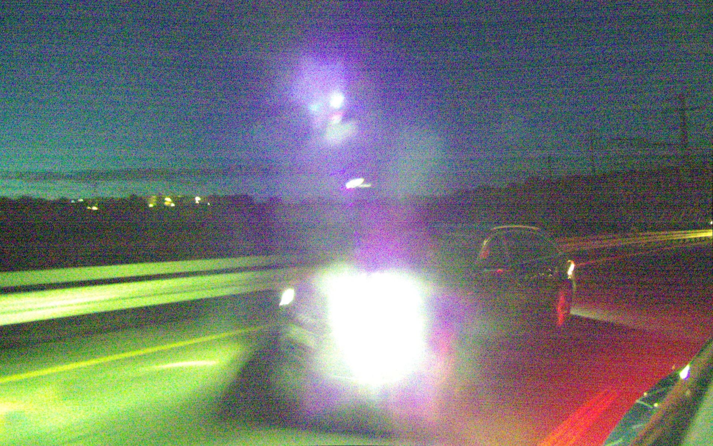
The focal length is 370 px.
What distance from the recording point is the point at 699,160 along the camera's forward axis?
235 ft

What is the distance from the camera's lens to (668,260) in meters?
13.8

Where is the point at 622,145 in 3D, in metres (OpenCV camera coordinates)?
(44.63, -11.50, 60.63)

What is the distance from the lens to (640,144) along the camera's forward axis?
69.0 meters

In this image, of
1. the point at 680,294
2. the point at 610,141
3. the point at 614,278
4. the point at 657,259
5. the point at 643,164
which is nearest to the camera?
the point at 680,294

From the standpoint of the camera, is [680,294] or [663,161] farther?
[663,161]

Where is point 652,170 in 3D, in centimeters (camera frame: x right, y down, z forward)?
(5720, -891, 7011)

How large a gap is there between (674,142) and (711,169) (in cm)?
1370

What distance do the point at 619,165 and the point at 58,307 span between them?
375 ft

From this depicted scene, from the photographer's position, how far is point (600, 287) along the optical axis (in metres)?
8.31

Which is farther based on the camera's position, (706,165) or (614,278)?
(706,165)

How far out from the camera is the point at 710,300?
22.8 feet

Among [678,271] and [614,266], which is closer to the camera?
[678,271]

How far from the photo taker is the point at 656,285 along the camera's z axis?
8467 mm

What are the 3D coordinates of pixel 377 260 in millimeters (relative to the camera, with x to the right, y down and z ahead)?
(330, 507, 4686)

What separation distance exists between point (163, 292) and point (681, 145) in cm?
9284

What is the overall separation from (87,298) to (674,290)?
93219 mm

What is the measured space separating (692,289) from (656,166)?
7418cm

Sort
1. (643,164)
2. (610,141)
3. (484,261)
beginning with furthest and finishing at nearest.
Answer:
(643,164) → (610,141) → (484,261)

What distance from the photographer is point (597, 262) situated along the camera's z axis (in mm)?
13283

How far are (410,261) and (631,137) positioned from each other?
75.8 metres

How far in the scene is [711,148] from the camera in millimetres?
74244

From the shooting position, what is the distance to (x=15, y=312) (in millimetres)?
70466
